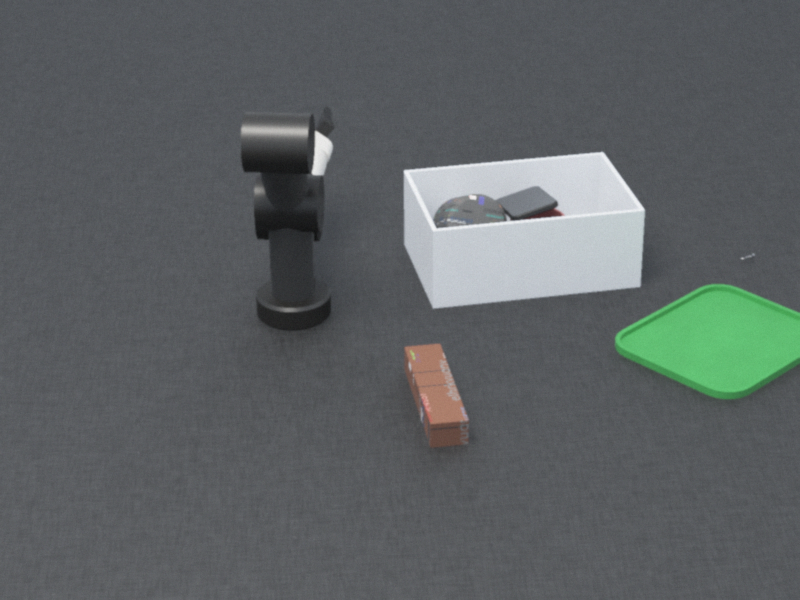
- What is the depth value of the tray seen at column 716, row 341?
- 2.56 meters.
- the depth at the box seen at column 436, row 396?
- 2.38 meters.
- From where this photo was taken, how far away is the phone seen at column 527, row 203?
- 2.69 meters.
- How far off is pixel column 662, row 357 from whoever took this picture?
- 2.52 meters.
